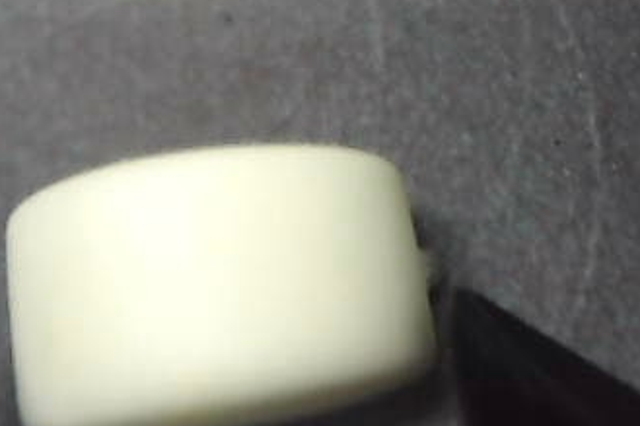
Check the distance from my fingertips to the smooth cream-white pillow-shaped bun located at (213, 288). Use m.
Around 0.018 m
